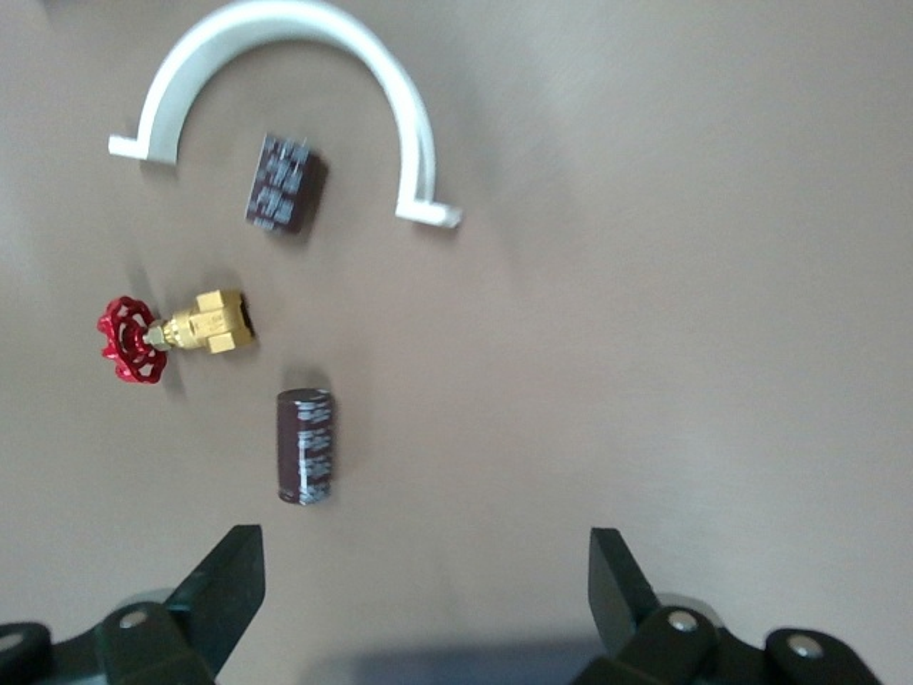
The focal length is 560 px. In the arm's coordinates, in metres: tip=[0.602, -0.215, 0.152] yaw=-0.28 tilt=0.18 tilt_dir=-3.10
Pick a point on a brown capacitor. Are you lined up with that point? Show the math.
Brown capacitor: pixel (305, 413)
Going straight down, the gripper lands at: (489, 419)
Error right in the image ≈ -0.099 m
Error up in the image ≈ 0.008 m
Image right, in the arm's axes = (cos(yaw), sin(yaw)) = (cos(-0.28), sin(-0.28)) = (0.961, -0.276)
Image up, in the arm's axes = (-sin(yaw), cos(yaw)) = (0.276, 0.961)
Move = error right × image right + error up × image up = -0.099 × (0.961, -0.276) + 0.008 × (0.276, 0.961) = (-0.093, 0.035) m
Target = tip + move = (0.602, -0.215) + (-0.093, 0.035) = (0.509, -0.180) m
Distance to move = √((-0.093)² + 0.035²) = 0.099 m
Lined up (within 0.02 m)? 0.099 ≥ 0.02, so no
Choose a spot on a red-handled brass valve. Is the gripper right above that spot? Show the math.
Red-handled brass valve: pixel (214, 324)
Going straight down, the gripper lands at: (489, 419)
Error right in the image ≈ -0.152 m
Error up in the image ≈ 0.056 m
Image right, in the arm's axes = (cos(yaw), sin(yaw)) = (cos(-0.28), sin(-0.28)) = (0.961, -0.276)
Image up, in the arm's axes = (-sin(yaw), cos(yaw)) = (0.276, 0.961)
Move = error right × image right + error up × image up = -0.152 × (0.961, -0.276) + 0.056 × (0.276, 0.961) = (-0.131, 0.096) m
Target = tip + move = (0.602, -0.215) + (-0.131, 0.096) = (0.471, -0.119) m
Distance to move = √((-0.131)² + 0.096²) = 0.162 m
Lined up (within 0.02 m)? 0.162 ≥ 0.02, so no
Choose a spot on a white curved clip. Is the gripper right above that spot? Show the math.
White curved clip: pixel (238, 27)
Going straight down, the gripper lands at: (489, 419)
Error right in the image ≈ -0.128 m
Error up in the image ≈ 0.213 m
Image right, in the arm's axes = (cos(yaw), sin(yaw)) = (cos(-0.28), sin(-0.28)) = (0.961, -0.276)
Image up, in the arm's axes = (-sin(yaw), cos(yaw)) = (0.276, 0.961)
Move = error right × image right + error up × image up = -0.128 × (0.961, -0.276) + 0.213 × (0.276, 0.961) = (-0.064, 0.240) m
Target = tip + move = (0.602, -0.215) + (-0.064, 0.240) = (0.538, 0.025) m
Distance to move = √((-0.064)² + 0.240²) = 0.248 m
Lined up (within 0.02 m)? 0.248 ≥ 0.02, so no
